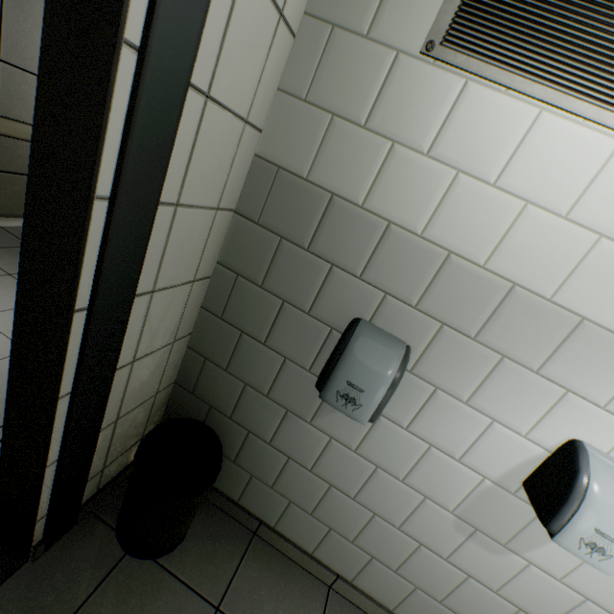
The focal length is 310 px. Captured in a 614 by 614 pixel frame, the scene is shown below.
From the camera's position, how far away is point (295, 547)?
5.64ft

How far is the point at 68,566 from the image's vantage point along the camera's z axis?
4.41 ft

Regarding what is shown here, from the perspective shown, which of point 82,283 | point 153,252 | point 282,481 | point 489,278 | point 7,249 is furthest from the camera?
point 7,249

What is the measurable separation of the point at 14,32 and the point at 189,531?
171 inches

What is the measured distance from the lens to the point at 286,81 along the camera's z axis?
1170mm

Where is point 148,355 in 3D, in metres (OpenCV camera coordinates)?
(-0.69, 0.21, 1.33)

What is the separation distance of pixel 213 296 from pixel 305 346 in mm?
514

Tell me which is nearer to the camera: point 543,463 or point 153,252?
point 153,252

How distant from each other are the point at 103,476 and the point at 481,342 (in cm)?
185

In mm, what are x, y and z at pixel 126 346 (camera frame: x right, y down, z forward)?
(-682, 150, 1158)

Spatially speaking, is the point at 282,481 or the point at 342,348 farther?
the point at 282,481

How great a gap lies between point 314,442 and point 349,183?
121 cm

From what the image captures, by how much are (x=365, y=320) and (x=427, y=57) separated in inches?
37.1

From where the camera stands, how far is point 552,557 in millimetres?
1312

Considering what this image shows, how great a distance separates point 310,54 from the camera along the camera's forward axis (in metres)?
1.12

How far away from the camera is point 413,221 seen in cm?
116

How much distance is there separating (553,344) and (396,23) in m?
1.24

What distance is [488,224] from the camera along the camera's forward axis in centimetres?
109

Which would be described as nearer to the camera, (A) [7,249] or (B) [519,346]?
(B) [519,346]

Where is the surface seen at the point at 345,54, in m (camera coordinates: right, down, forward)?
(0.14, -0.90, 1.09)

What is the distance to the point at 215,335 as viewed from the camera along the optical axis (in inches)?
61.1

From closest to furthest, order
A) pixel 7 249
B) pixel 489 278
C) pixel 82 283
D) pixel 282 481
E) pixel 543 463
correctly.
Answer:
pixel 82 283, pixel 489 278, pixel 543 463, pixel 282 481, pixel 7 249

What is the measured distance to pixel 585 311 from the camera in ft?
3.49
